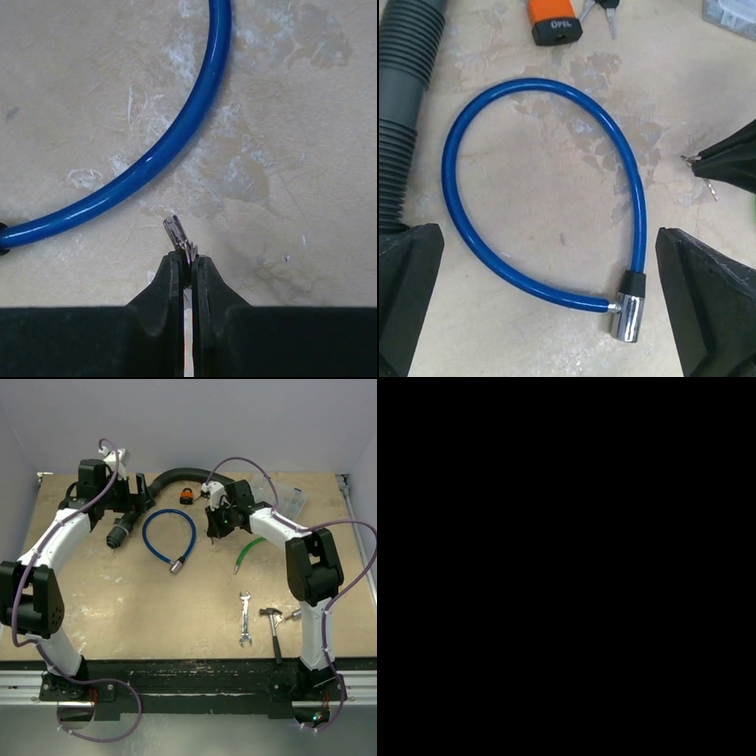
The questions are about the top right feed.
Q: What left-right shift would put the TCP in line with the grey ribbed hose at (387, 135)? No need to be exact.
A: 12 centimetres left or so.
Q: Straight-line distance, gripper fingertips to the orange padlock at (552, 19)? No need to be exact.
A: Close to 26 centimetres.
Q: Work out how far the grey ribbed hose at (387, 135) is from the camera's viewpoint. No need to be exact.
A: I'd estimate 27 centimetres.
